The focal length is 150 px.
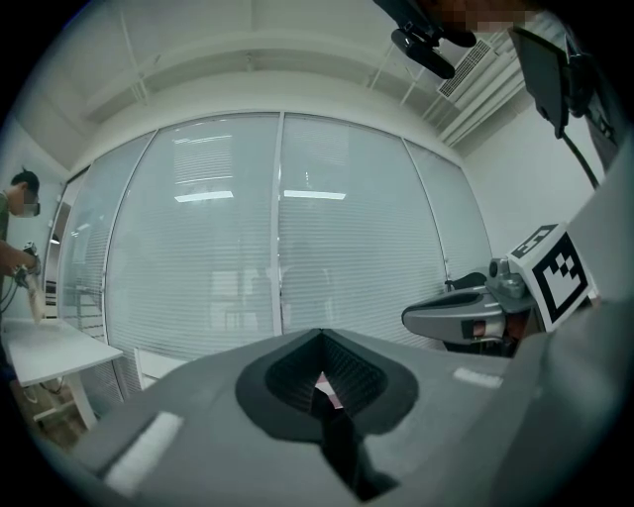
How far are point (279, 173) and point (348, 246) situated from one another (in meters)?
0.528

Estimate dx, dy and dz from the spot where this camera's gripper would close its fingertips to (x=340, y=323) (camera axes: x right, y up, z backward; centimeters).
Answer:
(8.8, -26.1, -53.0)

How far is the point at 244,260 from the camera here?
0.607 metres

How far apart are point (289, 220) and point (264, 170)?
32.7cm

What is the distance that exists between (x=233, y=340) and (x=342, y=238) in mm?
679

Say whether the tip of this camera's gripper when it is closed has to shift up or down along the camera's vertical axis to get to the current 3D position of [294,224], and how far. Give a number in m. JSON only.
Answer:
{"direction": "up", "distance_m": 0.196}

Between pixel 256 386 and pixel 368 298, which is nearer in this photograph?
pixel 256 386

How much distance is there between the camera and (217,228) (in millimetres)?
605

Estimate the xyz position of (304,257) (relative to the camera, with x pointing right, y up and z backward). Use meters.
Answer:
(-0.066, -0.016, -0.672)

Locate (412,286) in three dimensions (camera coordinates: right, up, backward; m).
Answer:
(0.531, -0.184, -0.759)

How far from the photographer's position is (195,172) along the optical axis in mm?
630

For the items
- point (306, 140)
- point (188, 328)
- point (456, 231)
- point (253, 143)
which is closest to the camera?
point (188, 328)

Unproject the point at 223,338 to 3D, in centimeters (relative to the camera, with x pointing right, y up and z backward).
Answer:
(-40.3, -35.4, -51.7)

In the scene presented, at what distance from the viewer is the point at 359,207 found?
79.0cm

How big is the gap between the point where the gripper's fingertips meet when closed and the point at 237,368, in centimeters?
7.4

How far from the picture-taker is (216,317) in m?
0.531

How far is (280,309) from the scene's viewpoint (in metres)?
0.584

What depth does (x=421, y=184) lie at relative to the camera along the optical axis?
0.973m

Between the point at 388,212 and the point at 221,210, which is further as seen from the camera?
the point at 388,212

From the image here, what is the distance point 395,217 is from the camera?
2.734ft

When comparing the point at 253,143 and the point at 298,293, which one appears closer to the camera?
the point at 298,293

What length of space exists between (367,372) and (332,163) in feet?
3.194

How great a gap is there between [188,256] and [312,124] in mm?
1149

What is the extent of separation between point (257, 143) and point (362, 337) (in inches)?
42.05

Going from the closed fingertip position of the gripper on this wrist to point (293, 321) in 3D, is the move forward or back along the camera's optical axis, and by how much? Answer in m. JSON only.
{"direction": "forward", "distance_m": 0.491}

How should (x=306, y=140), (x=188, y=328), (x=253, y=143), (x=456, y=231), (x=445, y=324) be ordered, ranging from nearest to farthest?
1. (x=445, y=324)
2. (x=188, y=328)
3. (x=253, y=143)
4. (x=306, y=140)
5. (x=456, y=231)

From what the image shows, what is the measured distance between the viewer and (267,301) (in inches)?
23.34
